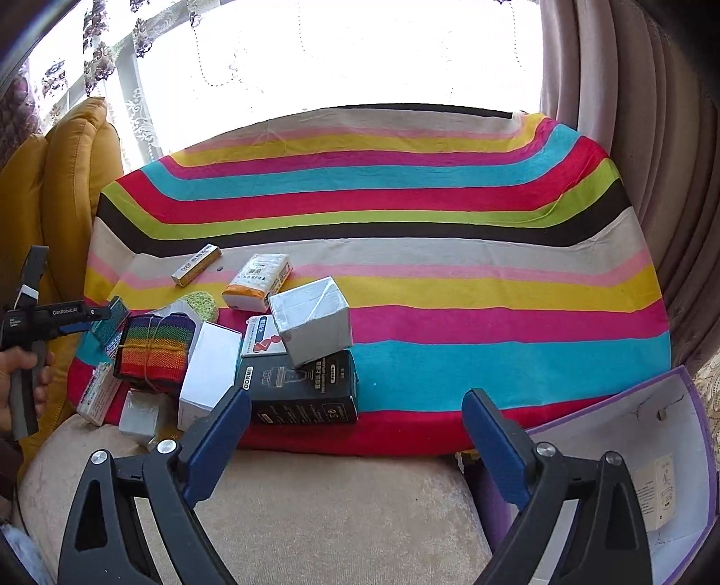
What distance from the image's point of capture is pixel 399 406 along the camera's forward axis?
0.626ft

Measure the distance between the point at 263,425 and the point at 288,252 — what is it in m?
0.23

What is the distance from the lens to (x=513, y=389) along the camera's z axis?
0.614 feet

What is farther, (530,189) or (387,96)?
(387,96)

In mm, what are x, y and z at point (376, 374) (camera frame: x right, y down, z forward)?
(17, 49, 213)

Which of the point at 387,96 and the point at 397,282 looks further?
the point at 387,96

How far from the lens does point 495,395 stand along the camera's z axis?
7.34 inches

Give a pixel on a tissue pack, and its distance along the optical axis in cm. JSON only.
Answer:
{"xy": [259, 281], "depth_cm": 26.7}

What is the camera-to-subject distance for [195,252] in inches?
15.35

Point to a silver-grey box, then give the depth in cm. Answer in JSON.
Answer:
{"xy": [313, 322], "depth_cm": 15.7}

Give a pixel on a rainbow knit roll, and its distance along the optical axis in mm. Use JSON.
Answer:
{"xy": [155, 347], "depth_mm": 164}

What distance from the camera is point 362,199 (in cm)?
42.9

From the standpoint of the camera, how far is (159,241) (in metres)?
0.41

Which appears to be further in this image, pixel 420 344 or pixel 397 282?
pixel 397 282

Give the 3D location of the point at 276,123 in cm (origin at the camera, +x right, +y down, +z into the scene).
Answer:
(-17.1, -40.8, 48.6)

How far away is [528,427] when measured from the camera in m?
0.16

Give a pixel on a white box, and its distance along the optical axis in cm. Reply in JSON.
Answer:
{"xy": [209, 374], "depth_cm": 17.0}

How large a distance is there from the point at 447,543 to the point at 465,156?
566mm

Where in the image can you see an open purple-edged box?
(630,450)

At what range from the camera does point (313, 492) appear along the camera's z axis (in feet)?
0.47

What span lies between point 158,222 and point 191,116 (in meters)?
0.32

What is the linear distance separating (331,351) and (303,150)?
47.1 centimetres

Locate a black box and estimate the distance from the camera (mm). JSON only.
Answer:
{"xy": [306, 392], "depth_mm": 167}
